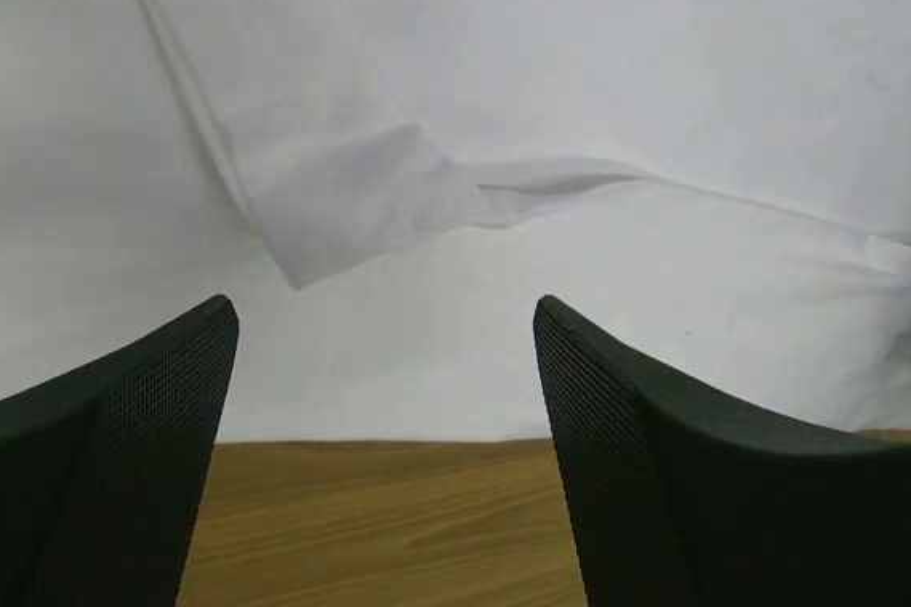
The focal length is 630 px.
Question: I'm aiming for the white cloth seen at <120, 26>: left or right from here?
Answer: left

Question: How far ahead of the fingertips is the white cloth seen at <120, 26>, measured along the gripper's pointing direction, in m? Number only.
Answer: 0.073

